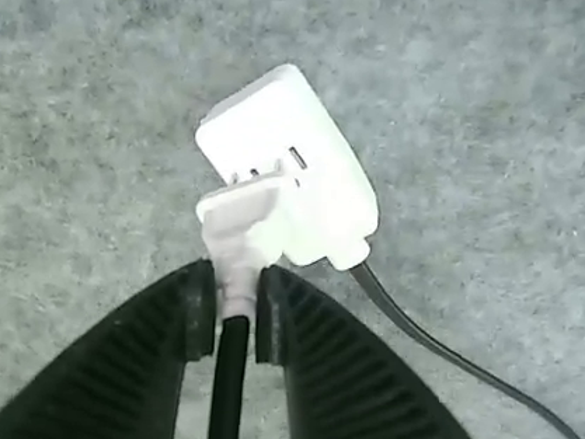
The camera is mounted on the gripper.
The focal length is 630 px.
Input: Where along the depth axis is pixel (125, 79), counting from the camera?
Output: 17.4 centimeters
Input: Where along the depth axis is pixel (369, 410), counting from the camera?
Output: 9.3 centimeters
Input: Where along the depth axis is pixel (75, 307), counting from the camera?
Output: 21.5 centimeters
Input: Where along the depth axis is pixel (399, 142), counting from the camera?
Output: 17.5 centimeters
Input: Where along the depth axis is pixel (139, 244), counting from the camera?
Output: 20.0 centimeters
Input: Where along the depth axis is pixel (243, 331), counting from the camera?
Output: 12.9 centimeters
